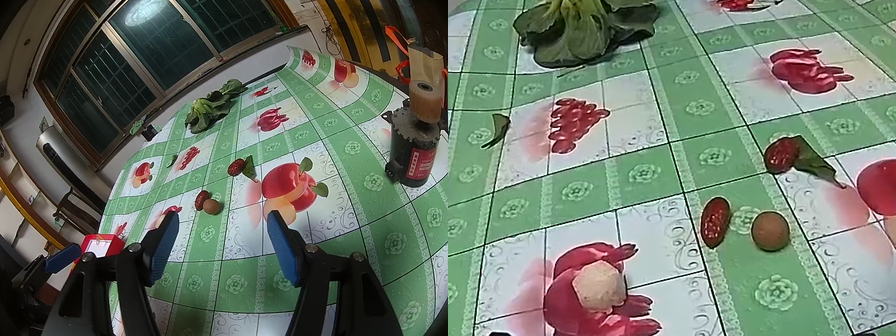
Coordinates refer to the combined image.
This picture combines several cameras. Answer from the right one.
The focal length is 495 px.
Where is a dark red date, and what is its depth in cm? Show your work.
Position in the image: (714, 221)
Edges: (708, 246), (721, 196)
Size in pixels = √((721 − 708)² + (246 − 196)²) = 52 px
True size ≈ 3.1 cm
Distance from the camera = focal length × true size ÷ size in pixels = 495 × 3.1 ÷ 52 = 29.5 cm
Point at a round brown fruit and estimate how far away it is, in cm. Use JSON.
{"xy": [771, 229], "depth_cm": 26.6}
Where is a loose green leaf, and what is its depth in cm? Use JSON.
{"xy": [815, 164], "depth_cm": 32.0}
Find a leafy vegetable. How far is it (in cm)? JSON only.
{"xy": [597, 18], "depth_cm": 50.0}
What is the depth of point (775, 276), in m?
0.263
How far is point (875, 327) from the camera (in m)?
0.228
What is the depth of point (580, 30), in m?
0.505
